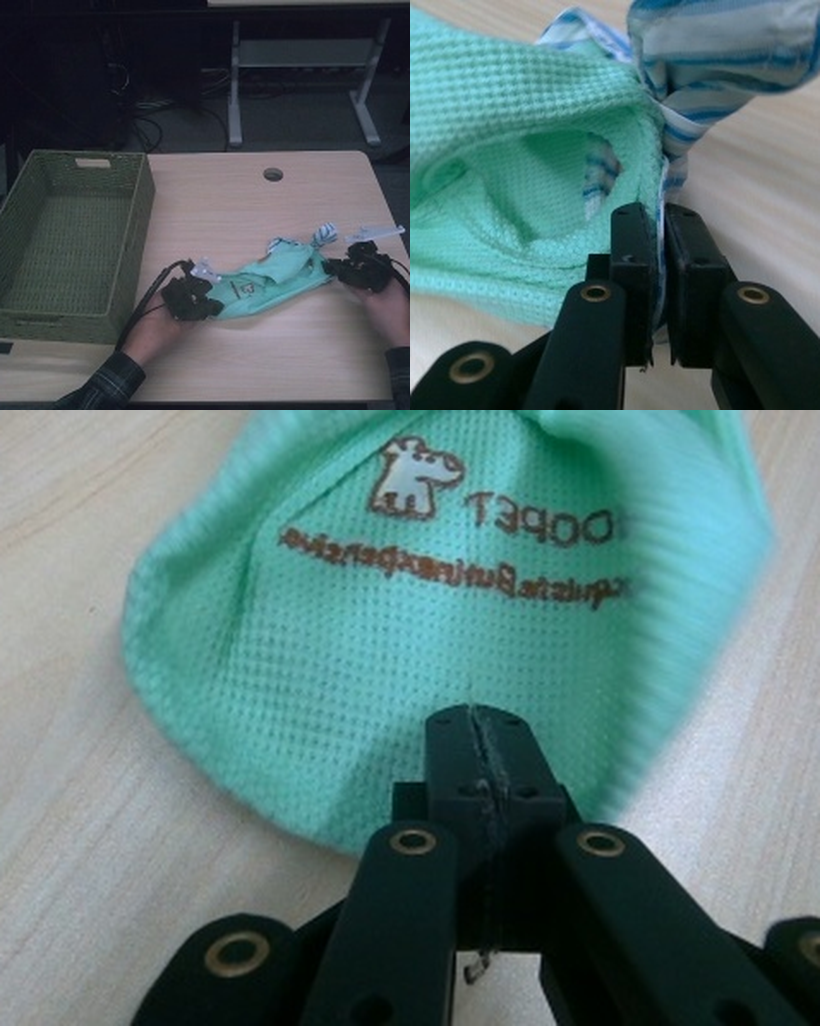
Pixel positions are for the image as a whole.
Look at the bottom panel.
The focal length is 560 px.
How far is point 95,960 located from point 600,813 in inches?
3.61

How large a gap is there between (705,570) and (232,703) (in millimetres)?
93

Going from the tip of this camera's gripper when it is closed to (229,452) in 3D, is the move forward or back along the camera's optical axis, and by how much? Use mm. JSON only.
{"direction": "forward", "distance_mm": 20}

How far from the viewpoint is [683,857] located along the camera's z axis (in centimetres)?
11.4

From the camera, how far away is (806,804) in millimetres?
120

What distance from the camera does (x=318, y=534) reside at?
0.335ft

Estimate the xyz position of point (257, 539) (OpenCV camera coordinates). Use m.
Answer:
(-0.027, -0.032, 0.100)

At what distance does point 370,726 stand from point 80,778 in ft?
0.19

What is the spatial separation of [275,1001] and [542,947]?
39 mm

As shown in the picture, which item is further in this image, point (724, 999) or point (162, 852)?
point (162, 852)

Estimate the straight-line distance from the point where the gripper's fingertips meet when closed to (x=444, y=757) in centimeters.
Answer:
3.0

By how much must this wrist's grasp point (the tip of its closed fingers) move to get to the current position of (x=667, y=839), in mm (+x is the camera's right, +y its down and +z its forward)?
(41, 18, 1)

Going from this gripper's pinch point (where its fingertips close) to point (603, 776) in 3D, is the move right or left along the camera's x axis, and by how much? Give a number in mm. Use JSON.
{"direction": "right", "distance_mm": 22}

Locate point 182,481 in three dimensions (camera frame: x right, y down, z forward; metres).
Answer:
(-0.052, -0.055, 0.130)

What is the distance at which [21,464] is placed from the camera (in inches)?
4.99

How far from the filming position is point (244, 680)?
0.313 ft

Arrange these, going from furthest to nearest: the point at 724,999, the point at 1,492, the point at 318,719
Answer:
1. the point at 1,492
2. the point at 318,719
3. the point at 724,999

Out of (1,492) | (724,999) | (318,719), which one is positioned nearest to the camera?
(724,999)

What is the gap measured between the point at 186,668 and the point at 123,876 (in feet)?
0.13

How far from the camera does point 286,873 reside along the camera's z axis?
10.5 centimetres

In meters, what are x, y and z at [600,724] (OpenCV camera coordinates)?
(0.035, 0.001, 0.100)

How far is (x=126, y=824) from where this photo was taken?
10.5 cm

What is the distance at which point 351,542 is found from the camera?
102mm

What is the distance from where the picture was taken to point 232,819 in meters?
0.11

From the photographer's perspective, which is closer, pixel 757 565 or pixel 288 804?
pixel 288 804

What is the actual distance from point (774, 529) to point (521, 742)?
0.11 m

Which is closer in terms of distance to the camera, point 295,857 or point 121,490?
point 295,857
